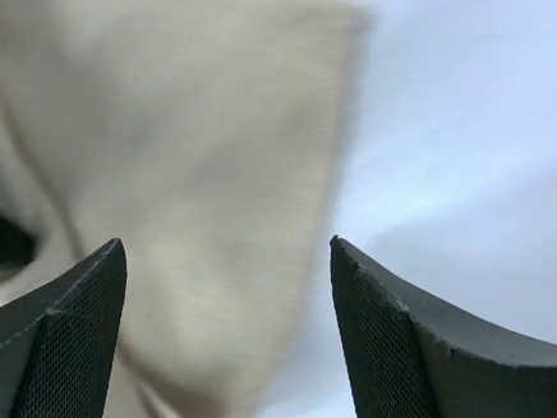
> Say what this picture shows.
It shows a close-up view past two black, textured gripper fingers toward an out-of-focus beige surface next to a pale bluish-white one.
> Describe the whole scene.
Two dark, ridged gripper fingers reach up from the bottom of the view. Behind them, a blurry beige, fabric-like surface with brownish lines fills much of the left and centre, and a pale bluish-white surface fills the right. A small dark shape is partly visible at the left edge.
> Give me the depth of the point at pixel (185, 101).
around 18.3 cm
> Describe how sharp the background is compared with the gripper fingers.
Background blurry, fingers fairly sharp
